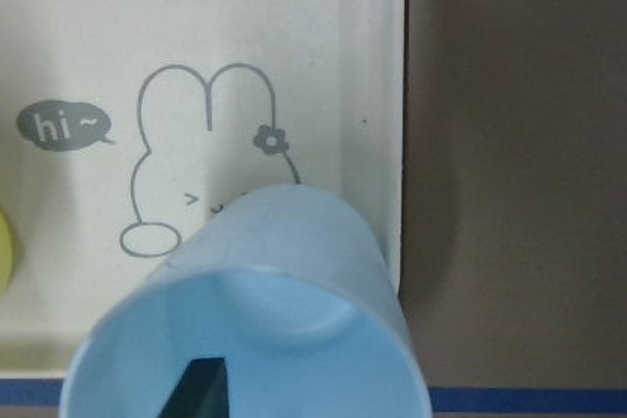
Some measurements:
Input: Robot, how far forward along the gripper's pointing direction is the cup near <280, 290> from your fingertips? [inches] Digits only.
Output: 2.7
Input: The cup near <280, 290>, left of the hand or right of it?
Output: left
